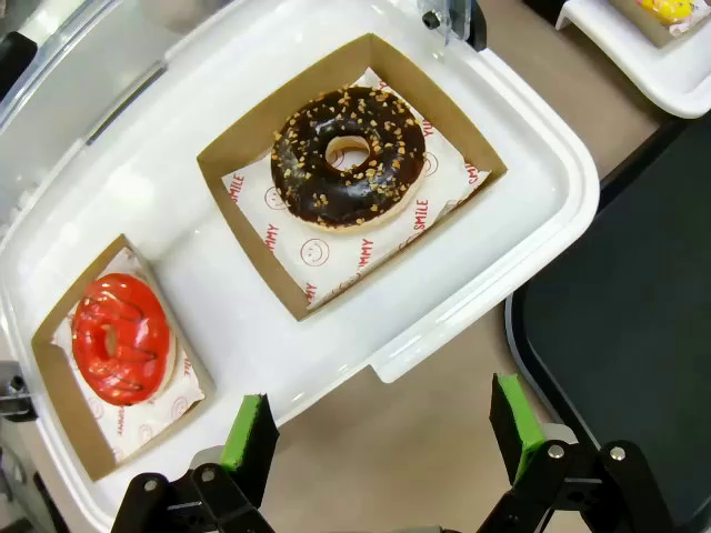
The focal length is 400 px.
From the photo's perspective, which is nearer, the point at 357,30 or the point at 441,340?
the point at 441,340

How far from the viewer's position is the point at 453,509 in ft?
0.709

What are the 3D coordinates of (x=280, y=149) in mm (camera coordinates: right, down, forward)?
(-44, -72, 227)

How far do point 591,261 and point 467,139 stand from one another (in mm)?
108

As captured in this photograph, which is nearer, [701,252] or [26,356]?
[701,252]

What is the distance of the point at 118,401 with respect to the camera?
0.230m

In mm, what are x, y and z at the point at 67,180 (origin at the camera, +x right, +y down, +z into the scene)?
(-261, -84, 293)

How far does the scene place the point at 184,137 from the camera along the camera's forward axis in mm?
282

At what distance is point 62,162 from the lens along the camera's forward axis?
281mm

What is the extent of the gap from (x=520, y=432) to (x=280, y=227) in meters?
0.192

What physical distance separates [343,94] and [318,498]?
25.4cm

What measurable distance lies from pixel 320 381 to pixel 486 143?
17.1 centimetres

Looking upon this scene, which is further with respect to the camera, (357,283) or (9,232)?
(9,232)

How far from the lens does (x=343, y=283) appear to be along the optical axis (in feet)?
0.733

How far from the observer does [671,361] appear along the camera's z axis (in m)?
0.202

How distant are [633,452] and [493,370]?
14.7 cm

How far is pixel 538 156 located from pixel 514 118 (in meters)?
0.028

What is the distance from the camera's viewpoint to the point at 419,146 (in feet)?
0.711

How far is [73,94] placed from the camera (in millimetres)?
240

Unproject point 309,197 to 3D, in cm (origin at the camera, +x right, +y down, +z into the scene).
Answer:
(-2.5, -4.1, 21.8)

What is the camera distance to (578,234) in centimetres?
20.3
